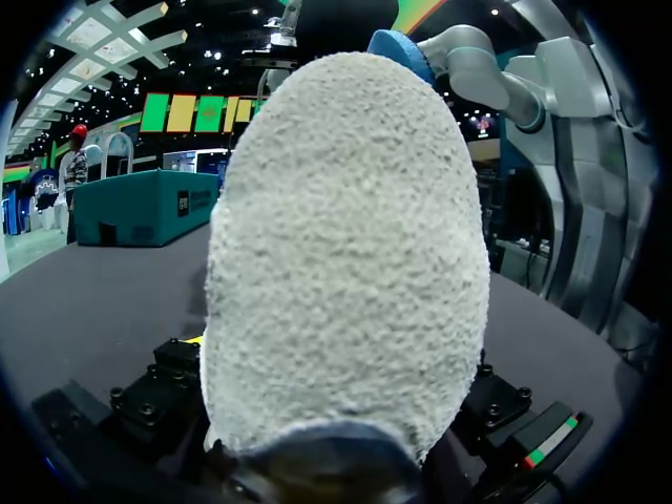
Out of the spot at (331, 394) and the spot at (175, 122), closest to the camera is the spot at (331, 394).
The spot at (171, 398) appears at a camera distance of 4 cm.
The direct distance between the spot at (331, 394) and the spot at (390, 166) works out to 5 cm.
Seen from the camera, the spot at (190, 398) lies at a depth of 5 cm.
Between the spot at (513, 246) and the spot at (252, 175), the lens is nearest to the spot at (252, 175).
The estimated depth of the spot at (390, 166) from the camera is 5 cm.
